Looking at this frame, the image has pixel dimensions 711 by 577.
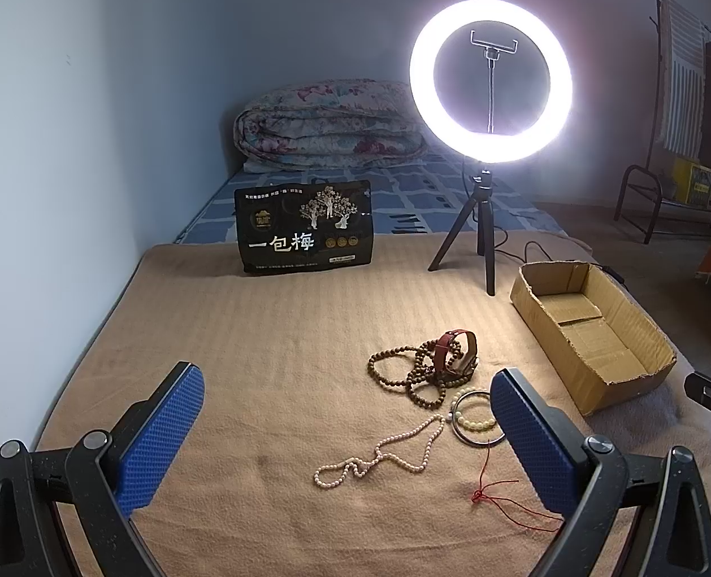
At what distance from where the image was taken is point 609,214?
69.17 inches

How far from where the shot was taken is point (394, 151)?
122.2cm

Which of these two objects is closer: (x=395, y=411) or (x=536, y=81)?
(x=395, y=411)

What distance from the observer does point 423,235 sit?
728mm

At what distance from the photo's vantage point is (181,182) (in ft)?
2.63

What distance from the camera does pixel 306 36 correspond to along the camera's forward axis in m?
1.19

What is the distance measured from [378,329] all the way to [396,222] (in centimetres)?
40.5

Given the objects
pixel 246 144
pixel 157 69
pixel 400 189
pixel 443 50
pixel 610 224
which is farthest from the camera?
pixel 610 224

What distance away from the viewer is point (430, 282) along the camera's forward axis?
1.938 feet

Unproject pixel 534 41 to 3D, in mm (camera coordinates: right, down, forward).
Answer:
(273, -361, 369)

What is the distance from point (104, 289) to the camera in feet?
1.61

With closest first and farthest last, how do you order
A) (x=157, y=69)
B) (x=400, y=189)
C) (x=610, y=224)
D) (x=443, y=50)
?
(x=443, y=50), (x=157, y=69), (x=400, y=189), (x=610, y=224)

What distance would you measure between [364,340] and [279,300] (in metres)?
0.16

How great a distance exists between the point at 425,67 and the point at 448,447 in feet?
1.61

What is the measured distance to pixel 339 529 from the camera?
0.26 meters

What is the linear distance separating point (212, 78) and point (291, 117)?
12.62 inches

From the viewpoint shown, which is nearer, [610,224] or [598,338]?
[598,338]

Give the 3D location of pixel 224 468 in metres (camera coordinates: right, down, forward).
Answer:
(-0.132, 0.187, 0.305)

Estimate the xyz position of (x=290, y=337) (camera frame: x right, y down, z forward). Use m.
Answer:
(-0.090, 0.068, 0.477)

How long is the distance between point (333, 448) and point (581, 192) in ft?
7.29

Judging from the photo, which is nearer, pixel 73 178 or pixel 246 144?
pixel 73 178

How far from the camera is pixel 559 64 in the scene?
38.1 centimetres

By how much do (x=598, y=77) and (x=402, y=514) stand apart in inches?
90.14
